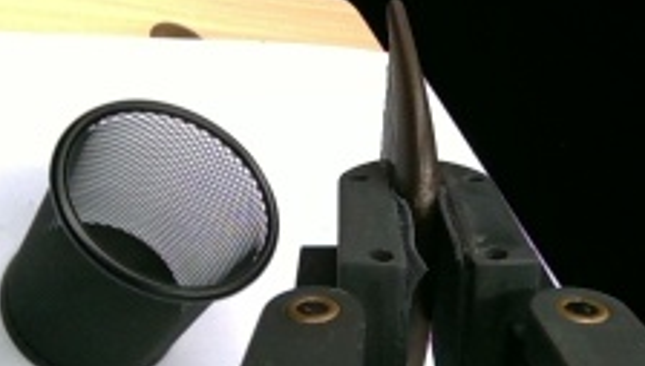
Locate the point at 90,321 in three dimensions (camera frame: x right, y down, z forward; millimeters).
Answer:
(-89, 54, 245)

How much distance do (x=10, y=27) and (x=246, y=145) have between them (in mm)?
159

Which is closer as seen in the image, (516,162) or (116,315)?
(116,315)

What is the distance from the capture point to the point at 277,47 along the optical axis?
0.513m

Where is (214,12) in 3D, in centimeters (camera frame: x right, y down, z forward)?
(-8.7, -13.9, 53.0)

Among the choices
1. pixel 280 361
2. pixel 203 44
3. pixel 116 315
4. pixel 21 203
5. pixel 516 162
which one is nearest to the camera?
pixel 280 361

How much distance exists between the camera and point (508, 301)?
0.268ft

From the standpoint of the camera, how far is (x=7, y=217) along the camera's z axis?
31.0 centimetres

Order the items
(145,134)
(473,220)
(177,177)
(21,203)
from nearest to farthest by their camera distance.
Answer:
(473,220), (145,134), (177,177), (21,203)

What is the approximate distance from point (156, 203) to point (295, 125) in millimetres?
180

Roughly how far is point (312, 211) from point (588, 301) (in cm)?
35.5

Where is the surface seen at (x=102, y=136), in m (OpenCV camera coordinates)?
(-0.087, -0.018, 0.258)

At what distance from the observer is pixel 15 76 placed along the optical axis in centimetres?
35.9

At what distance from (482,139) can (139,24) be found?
1038 millimetres

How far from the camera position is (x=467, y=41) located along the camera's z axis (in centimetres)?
137.2

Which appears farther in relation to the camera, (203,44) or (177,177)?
(203,44)

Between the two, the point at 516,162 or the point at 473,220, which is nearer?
the point at 473,220

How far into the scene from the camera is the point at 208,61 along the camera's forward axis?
45.4 cm

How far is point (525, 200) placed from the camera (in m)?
1.323

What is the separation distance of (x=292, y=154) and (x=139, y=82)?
11.1 cm

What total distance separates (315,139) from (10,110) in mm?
204

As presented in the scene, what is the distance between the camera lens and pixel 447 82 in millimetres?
1426

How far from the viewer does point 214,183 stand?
286 millimetres
